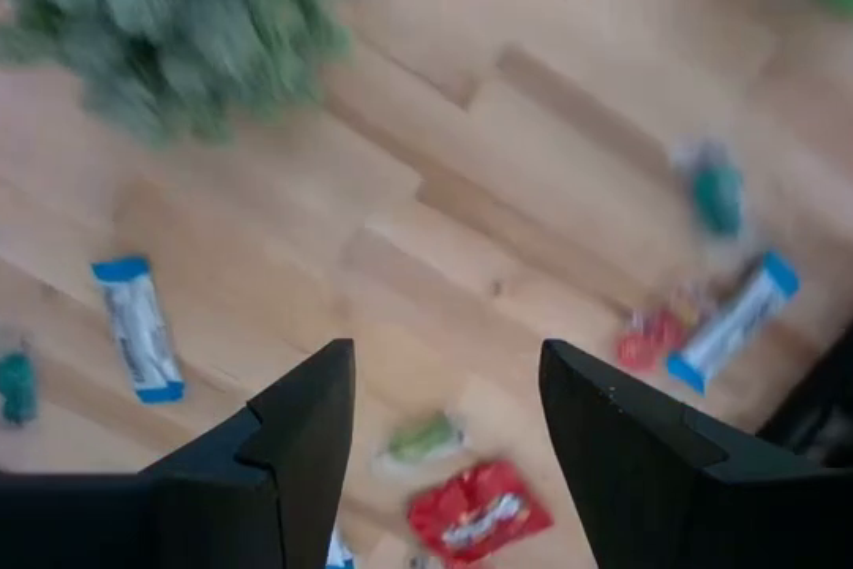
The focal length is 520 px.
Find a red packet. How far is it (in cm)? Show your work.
Location: (480, 512)
Opposite edges: (422, 541), (528, 488)
Apparent span = √((528 - 422)² + (541 - 488)²) = 119 px
Physical span ≈ 8.2 cm
Depth = focal length × physical span / apparent span = 520 × 8.2 / 119 = 35.8 cm
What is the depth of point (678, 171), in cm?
29.9
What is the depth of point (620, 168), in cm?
29.8
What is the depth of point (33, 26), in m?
0.181
